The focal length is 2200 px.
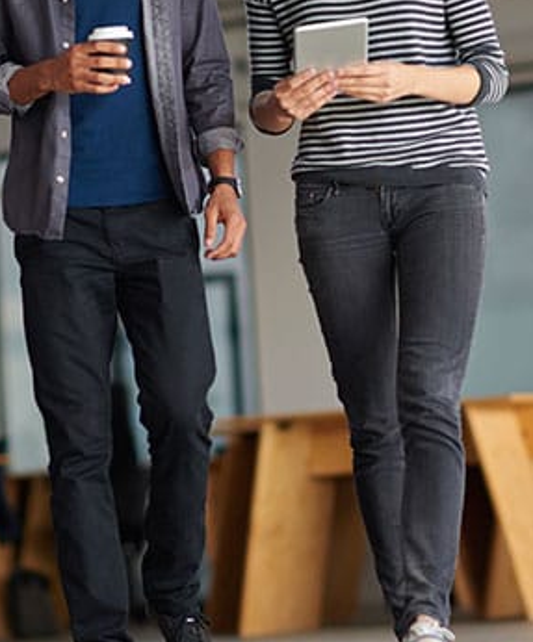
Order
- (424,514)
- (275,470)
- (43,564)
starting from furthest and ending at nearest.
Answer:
(43,564)
(275,470)
(424,514)

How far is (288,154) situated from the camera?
11.1 m

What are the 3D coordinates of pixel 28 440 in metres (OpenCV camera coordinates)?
(-1.29, 0.65, 11.94)

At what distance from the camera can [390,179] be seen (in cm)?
334

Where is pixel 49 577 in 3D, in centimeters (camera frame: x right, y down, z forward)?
(-93, 110, 949)

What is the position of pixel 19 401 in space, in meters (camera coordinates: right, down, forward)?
(-1.34, 0.44, 11.95)

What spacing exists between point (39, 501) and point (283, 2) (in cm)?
667

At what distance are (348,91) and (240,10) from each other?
825 centimetres

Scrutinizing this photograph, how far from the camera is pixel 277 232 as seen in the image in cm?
1117

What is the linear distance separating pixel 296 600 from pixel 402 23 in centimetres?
415

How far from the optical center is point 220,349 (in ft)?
40.6

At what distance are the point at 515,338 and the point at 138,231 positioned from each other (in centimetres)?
789

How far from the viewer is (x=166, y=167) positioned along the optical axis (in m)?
3.34

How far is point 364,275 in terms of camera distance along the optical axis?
11.0 ft

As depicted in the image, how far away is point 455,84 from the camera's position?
334 centimetres

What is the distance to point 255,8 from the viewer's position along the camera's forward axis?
353 centimetres

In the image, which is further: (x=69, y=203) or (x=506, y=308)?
(x=506, y=308)

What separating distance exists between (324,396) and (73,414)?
25.2ft

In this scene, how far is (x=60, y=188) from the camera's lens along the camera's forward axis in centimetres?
325

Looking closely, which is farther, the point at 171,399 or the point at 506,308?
the point at 506,308

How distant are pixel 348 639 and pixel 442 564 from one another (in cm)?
293

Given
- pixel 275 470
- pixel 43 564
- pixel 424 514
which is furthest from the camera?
pixel 43 564

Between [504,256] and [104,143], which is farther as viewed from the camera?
[504,256]
